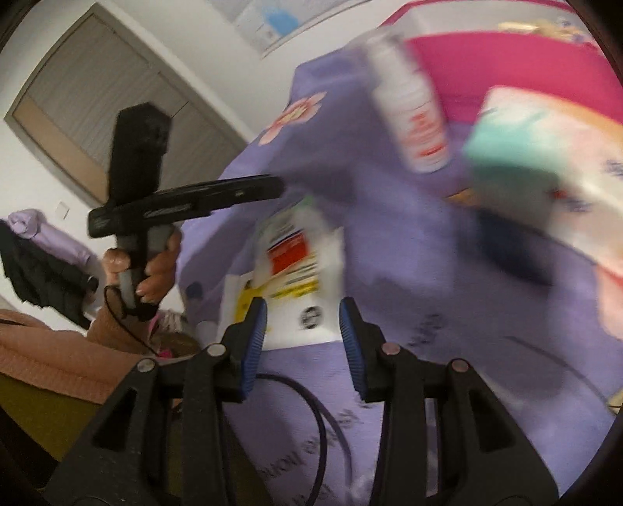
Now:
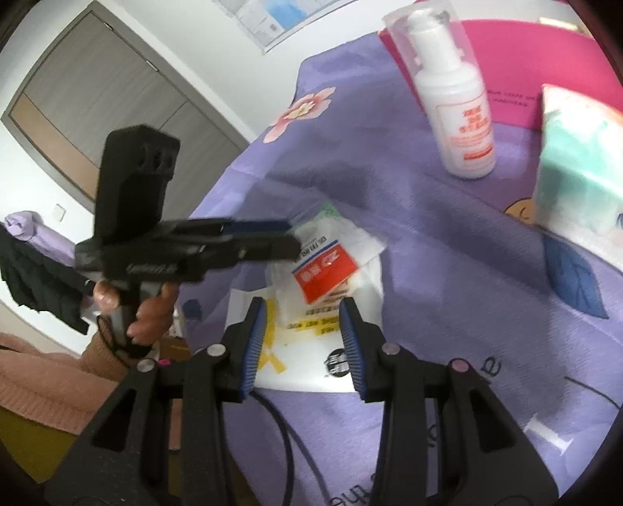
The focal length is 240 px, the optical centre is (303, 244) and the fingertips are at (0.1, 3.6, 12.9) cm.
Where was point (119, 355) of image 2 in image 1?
[127, 324]
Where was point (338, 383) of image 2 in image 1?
[308, 335]
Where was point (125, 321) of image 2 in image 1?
[134, 282]
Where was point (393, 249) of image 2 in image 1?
[355, 233]
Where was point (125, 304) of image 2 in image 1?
[133, 268]
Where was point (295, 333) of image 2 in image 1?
[275, 300]
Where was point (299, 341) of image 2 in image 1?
[278, 305]
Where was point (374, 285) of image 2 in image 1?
[339, 265]
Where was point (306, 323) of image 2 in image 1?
[284, 292]
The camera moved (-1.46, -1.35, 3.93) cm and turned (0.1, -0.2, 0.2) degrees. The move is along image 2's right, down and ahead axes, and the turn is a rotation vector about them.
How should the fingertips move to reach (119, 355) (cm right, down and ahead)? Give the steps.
In image 1: (127, 324)
Lens distortion: too large to triangulate
Depth ≈ 17.3 cm
Right of the camera ≈ -19.0 cm
Down from the camera ≈ 11.5 cm
From the fingertips = (right, down, depth) − fingertips = (-19.0, 11.5, 17.3) − (0.1, 3.6, 12.9) = (-19.1, 7.9, 4.4) cm
If I closed now, would that point be between the fingertips? no
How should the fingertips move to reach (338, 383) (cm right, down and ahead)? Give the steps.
In image 1: (308, 335)
Lens distortion: too large to triangulate
Depth ≈ 11.2 cm
Right of the camera ≈ 1.9 cm
Down from the camera ≈ 7.4 cm
From the fingertips = (right, down, depth) − fingertips = (1.9, 7.4, 11.2) − (0.1, 3.6, 12.9) = (1.8, 3.8, -1.7) cm
If I closed now, would that point be between the fingertips? no
